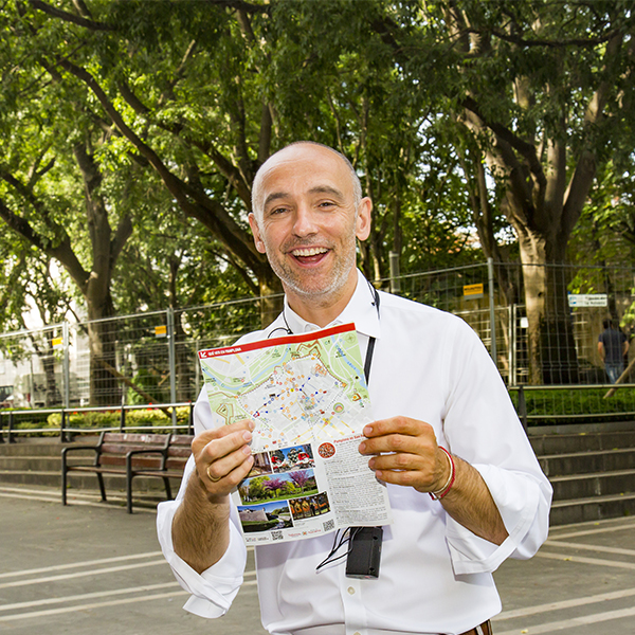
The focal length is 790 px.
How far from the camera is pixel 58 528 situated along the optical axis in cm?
950

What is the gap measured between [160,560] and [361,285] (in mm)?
6161

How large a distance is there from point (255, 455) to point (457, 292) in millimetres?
9979

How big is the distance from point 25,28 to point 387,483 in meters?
13.0

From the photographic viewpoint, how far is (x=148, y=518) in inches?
392

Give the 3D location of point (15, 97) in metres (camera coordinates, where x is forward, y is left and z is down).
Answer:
(13.22, 5.07, -3.68)

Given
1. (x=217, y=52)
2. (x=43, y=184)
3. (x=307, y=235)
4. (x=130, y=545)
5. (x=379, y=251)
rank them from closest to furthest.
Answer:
(x=307, y=235)
(x=130, y=545)
(x=217, y=52)
(x=379, y=251)
(x=43, y=184)

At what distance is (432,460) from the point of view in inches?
64.7

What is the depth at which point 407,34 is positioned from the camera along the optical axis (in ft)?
35.6

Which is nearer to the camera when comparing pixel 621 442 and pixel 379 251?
pixel 621 442

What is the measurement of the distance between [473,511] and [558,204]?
44.7 feet

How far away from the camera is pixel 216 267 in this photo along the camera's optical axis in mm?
28422

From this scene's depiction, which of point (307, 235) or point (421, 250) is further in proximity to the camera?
point (421, 250)

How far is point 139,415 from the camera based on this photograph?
14.2 meters

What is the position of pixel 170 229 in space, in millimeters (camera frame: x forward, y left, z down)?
(23797, 4428, -2669)

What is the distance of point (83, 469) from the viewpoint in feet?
37.3

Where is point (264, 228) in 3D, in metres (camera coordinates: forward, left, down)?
(2.12, 0.14, -0.24)

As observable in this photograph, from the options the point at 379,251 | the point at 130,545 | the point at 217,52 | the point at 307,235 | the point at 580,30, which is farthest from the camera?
the point at 379,251

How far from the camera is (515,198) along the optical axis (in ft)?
47.0

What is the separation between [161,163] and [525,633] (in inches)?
453

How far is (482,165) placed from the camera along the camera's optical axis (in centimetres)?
1684

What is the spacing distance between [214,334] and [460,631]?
11940 millimetres
